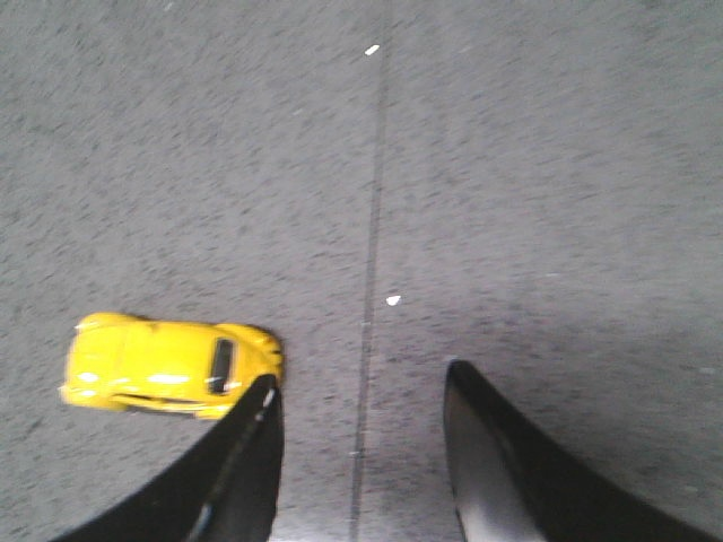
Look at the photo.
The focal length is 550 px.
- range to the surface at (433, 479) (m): 0.264
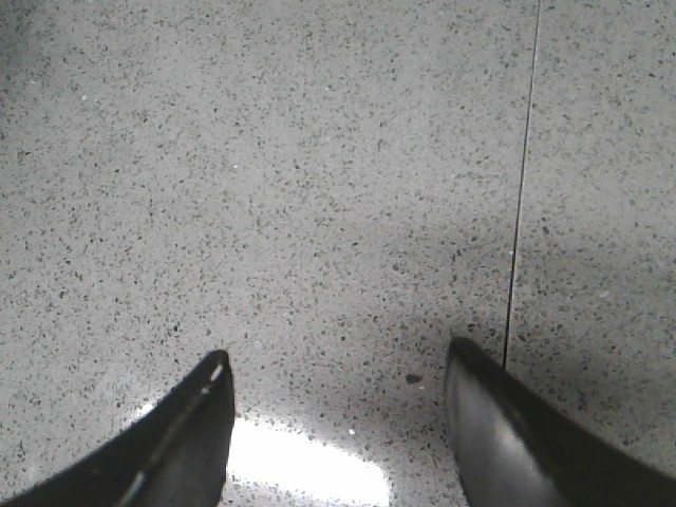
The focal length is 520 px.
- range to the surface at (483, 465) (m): 0.092
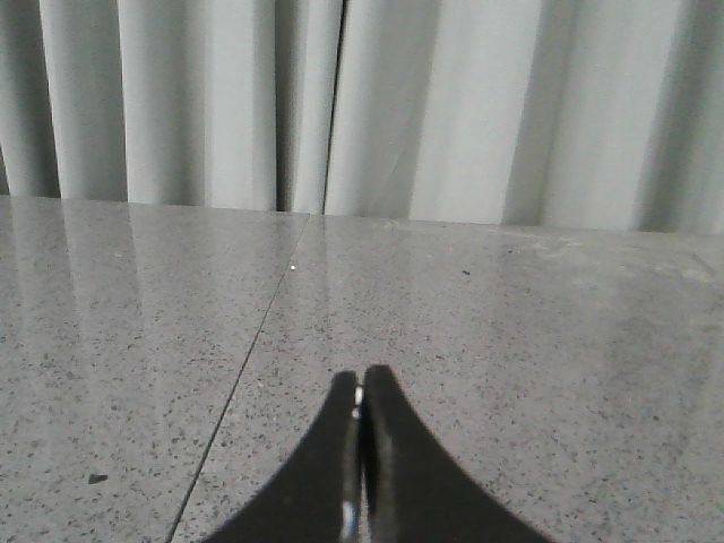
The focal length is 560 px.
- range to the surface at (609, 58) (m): 0.647
